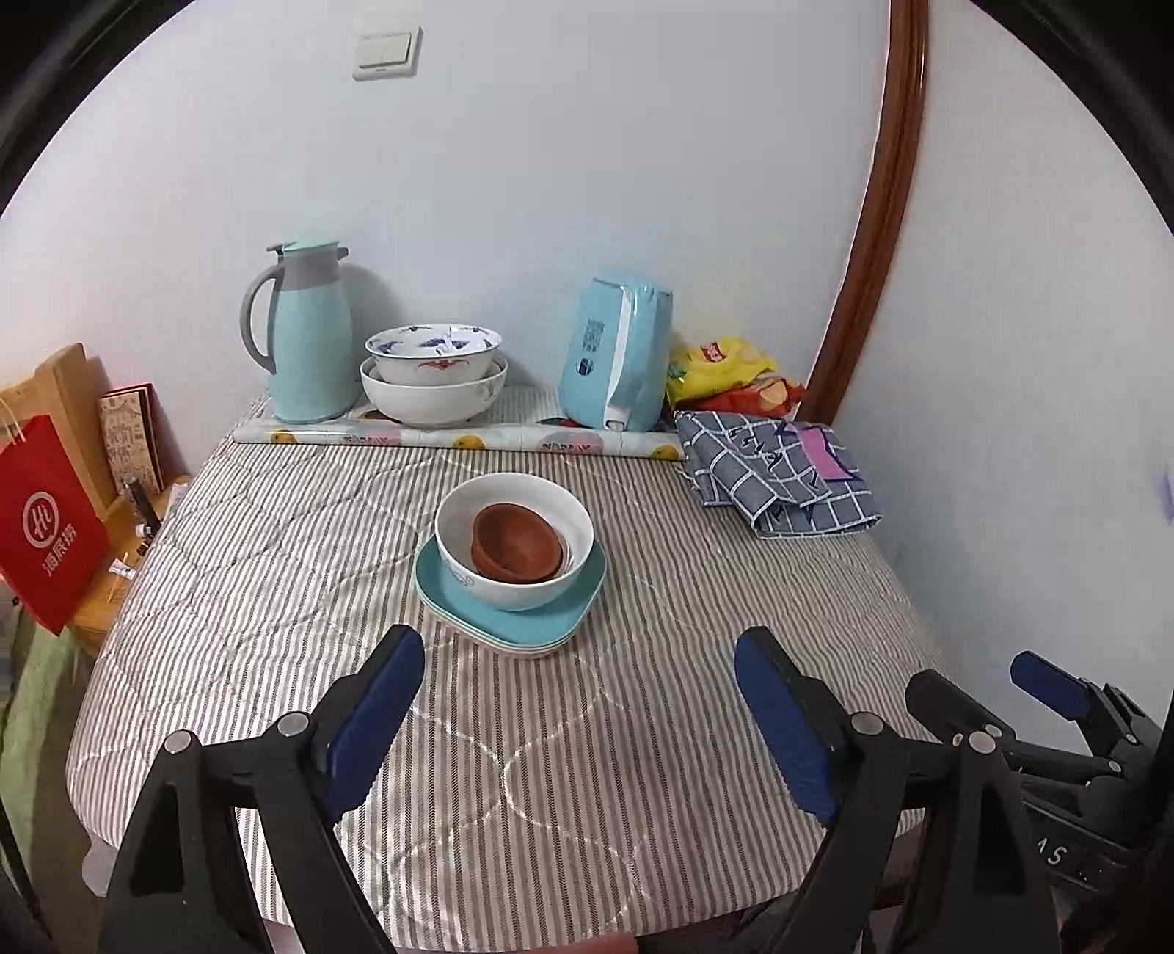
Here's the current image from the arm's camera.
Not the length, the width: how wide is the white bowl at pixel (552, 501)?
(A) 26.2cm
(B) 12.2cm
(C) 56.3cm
B
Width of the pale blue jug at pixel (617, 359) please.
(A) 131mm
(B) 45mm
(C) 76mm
A
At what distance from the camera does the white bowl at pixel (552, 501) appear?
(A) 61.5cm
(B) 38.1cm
B
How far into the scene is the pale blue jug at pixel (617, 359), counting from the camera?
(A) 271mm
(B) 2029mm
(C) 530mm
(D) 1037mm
C
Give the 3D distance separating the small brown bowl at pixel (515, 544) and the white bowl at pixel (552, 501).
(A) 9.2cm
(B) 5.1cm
B
